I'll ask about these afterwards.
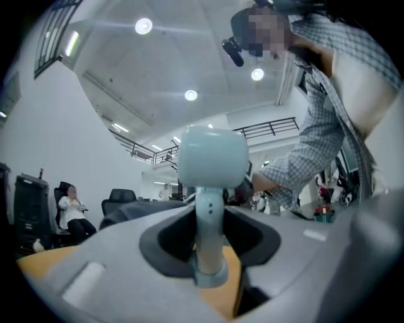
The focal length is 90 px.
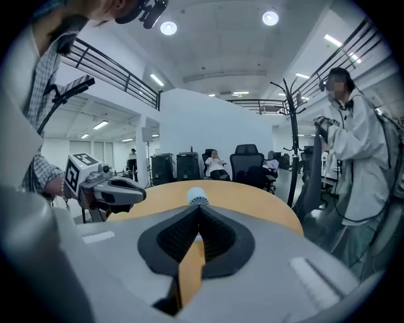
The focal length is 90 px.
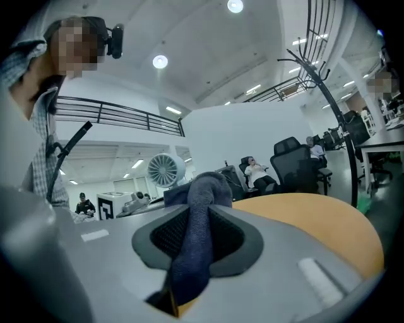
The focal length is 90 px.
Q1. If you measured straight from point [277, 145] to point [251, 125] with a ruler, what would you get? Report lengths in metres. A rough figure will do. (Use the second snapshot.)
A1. 2.6 m

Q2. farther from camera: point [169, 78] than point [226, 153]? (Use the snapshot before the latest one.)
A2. yes

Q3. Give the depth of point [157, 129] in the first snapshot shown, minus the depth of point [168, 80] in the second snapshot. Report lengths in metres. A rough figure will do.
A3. 1.3 m

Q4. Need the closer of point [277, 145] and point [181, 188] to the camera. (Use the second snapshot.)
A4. point [181, 188]

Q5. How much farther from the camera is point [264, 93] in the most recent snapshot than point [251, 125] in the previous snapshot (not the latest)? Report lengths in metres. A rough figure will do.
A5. 0.6 m

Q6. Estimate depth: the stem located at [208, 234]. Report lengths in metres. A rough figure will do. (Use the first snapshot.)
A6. 0.1 m

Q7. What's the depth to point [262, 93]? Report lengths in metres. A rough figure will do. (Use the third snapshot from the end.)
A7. 3.7 m

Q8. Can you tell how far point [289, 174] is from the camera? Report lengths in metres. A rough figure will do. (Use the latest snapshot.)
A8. 0.9 m

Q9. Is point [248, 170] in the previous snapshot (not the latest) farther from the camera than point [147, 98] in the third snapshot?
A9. no

